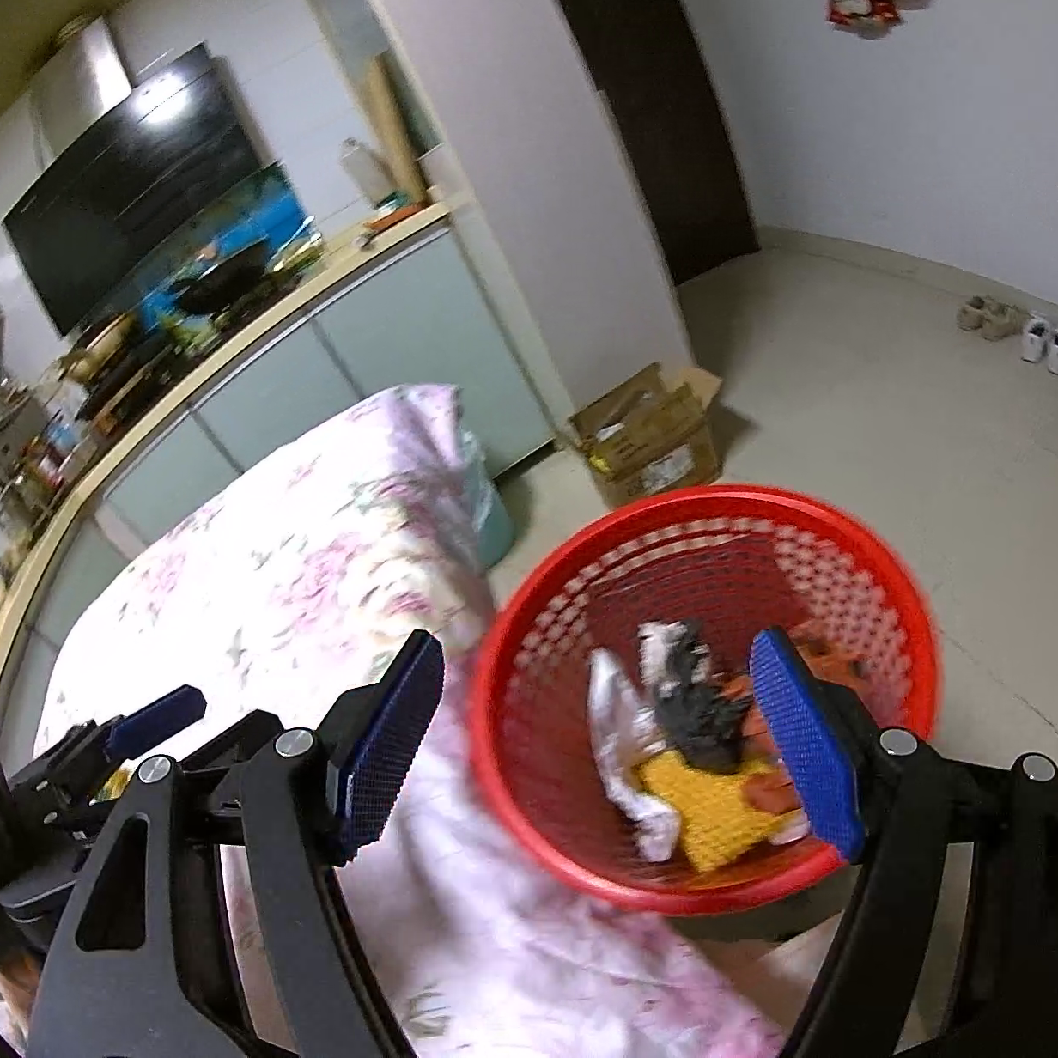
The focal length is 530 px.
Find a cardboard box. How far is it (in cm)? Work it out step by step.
Position in the image: (647, 435)
Endpoints: (578, 451), (706, 416)
Size in pixels = sqrt((706 - 578)**2 + (451 - 416)**2) = 133 px
Real size ~ 28.6 cm
Distance = focal length * real size / size in pixels = 530 * 28.6 / 133 = 114.0 cm
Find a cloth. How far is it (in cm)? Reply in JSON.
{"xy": [280, 598], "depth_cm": 31.5}
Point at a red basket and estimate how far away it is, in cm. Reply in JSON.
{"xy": [742, 559], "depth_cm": 28.8}
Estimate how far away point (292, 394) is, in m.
1.059
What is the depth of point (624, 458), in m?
1.070
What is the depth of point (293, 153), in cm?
114.2
